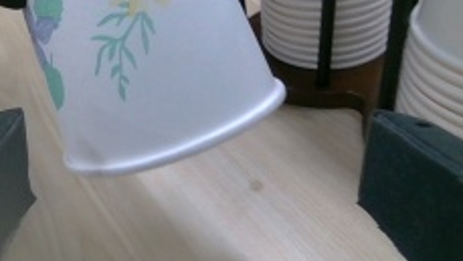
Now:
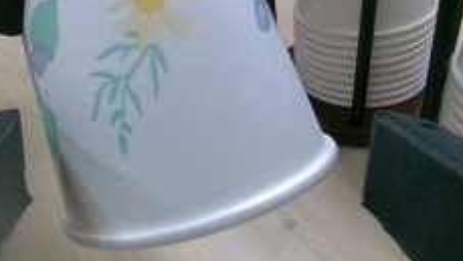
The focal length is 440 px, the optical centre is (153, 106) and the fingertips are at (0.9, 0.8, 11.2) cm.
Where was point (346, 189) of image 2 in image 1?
[313, 150]
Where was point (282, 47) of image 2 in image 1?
[240, 10]
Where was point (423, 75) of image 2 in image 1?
[386, 36]
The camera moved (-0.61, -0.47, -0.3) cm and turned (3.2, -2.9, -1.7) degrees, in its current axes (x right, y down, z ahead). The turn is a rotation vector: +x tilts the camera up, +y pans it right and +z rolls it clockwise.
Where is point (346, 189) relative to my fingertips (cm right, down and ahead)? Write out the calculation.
Same point in image 1: (313, 150)
Lens distortion: small
Corrected for the turn = (313, 150) rotated by (-3.2, 2.9, 1.7) degrees = (338, 181)
Shift in x = 338 − 346 = -8 px, too small to triangulate
Estimated depth ≈ 20.8 cm
Right of the camera = (x − centre x) × depth ÷ focal length = (346 − 153) × 20.8 ÷ 440 = 9.1 cm
Down from the camera = (y − centre y) × depth ÷ focal length = (189 − 106) × 20.8 ÷ 440 = 3.9 cm
Offset = (right, down, depth) − fingertips = (9.1, 3.9, 20.8) − (0.9, 0.8, 11.2) = (8.2, 3.1, 9.6) cm
If I closed now, would that point be between the fingertips? no
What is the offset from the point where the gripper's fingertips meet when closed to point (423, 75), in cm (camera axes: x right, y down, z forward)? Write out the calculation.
Same point in image 1: (386, 36)
Lens distortion: small
Corrected for the turn = (386, 36) rotated by (-3.2, 2.9, 1.7) degrees = (415, 67)
Shift in x = 415 − 423 = -8 px, too small to triangulate
Estimated depth ≈ 23.2 cm
Right of the camera ≈ 14.4 cm
Down from the camera ≈ -1.6 cm
Offset = (right, down, depth) − fingertips = (14.4, -1.6, 23.2) − (0.9, 0.8, 11.2) = (13.5, -2.4, 12.0) cm
If I closed now, would that point be between the fingertips? no
